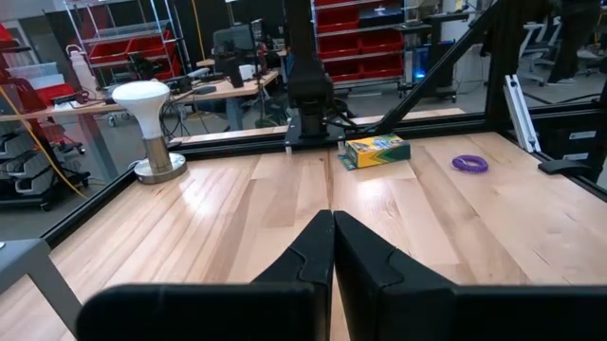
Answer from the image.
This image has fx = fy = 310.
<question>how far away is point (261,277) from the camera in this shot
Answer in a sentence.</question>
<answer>It's roughly 6 cm from the lens.</answer>
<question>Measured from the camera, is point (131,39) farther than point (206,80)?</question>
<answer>yes</answer>
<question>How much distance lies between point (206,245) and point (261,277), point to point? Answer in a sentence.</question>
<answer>I'd say 36 cm.</answer>
